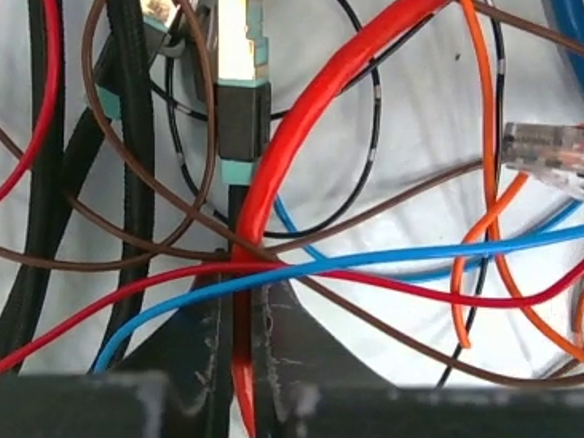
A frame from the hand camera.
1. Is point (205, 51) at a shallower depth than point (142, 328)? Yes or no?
Yes.
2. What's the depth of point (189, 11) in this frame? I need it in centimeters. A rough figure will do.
12
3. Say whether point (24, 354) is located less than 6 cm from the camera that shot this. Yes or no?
No.
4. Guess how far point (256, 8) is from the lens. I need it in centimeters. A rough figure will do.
12
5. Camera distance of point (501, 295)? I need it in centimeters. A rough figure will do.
16
